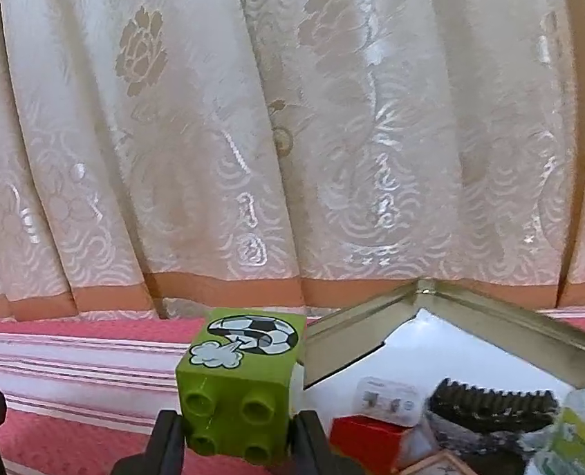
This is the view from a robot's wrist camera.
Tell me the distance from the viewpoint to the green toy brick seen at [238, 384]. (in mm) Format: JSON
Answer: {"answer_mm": 105}
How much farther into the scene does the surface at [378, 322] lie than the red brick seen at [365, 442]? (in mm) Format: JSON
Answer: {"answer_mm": 155}
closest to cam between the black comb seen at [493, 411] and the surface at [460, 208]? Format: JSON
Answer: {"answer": "black comb seen at [493, 411]"}
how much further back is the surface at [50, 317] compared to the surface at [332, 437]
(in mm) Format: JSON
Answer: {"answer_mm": 252}
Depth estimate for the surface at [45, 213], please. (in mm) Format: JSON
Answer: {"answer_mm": 372}
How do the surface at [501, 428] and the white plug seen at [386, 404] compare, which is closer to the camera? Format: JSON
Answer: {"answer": "surface at [501, 428]"}
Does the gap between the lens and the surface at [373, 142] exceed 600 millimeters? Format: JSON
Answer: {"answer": false}
